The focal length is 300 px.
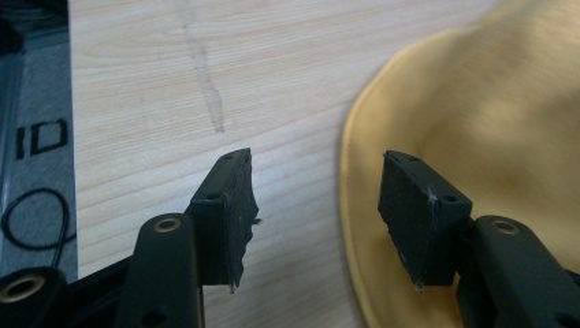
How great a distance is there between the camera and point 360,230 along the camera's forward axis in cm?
14.3

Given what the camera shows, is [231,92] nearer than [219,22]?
Yes

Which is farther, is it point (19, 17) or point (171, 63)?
point (19, 17)

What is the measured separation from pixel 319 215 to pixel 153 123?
11.0 cm

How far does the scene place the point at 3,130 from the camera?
93.0 centimetres

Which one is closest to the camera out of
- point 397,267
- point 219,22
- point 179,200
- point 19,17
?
point 397,267

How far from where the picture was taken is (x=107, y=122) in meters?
0.17

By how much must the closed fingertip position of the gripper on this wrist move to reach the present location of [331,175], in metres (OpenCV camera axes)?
(0.013, -0.001, 0.045)

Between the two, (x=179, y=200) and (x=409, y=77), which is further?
(x=409, y=77)

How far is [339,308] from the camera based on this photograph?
13.1cm

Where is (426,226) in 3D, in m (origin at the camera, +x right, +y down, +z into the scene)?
(0.035, 0.016, 0.076)

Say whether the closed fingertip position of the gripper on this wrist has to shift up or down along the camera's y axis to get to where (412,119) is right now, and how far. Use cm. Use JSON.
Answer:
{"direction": "up", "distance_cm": 3.3}

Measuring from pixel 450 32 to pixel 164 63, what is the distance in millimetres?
194

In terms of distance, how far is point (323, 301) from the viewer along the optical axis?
0.434 feet

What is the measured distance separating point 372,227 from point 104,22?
229mm

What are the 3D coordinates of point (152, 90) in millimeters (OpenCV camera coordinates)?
(-86, -46, 184)

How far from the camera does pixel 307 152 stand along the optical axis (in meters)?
0.17

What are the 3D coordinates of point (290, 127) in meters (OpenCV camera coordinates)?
(0.000, -0.021, 0.172)

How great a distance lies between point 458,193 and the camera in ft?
0.25

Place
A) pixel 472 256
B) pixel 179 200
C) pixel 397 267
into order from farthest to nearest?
pixel 179 200 → pixel 397 267 → pixel 472 256

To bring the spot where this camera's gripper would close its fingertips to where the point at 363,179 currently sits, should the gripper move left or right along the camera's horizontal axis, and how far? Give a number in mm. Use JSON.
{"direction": "right", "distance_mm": 28}

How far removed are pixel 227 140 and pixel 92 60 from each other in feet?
0.38

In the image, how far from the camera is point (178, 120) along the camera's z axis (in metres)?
0.17

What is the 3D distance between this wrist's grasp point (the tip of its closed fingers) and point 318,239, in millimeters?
42

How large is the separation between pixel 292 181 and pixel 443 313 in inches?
3.44

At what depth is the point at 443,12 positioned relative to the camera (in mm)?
212

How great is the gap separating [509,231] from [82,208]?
0.18 metres
